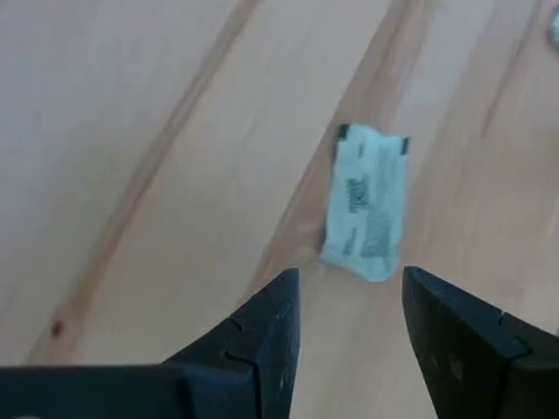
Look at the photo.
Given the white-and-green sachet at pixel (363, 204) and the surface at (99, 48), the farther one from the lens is the white-and-green sachet at pixel (363, 204).
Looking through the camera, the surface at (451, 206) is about 15.6cm away.
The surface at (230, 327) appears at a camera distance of 7.1cm.
